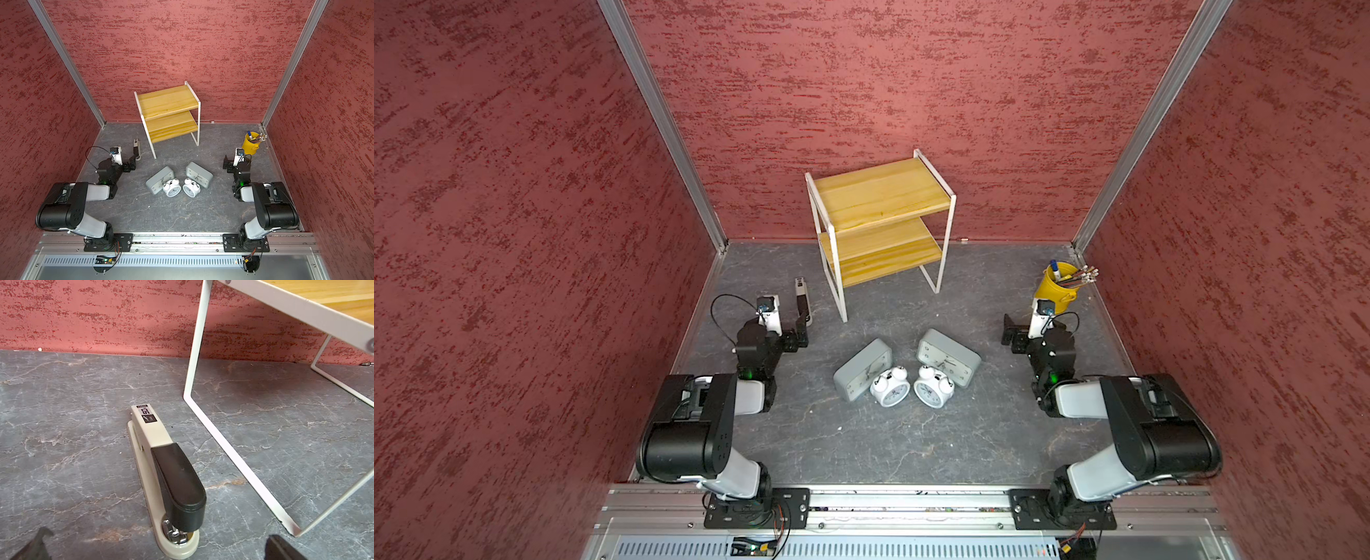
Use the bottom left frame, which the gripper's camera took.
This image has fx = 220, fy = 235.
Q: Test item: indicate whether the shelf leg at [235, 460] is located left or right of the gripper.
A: I'm going with right.
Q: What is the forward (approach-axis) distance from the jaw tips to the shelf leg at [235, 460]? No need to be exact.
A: 15 centimeters forward.
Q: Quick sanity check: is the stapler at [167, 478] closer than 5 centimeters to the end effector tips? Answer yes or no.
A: No.
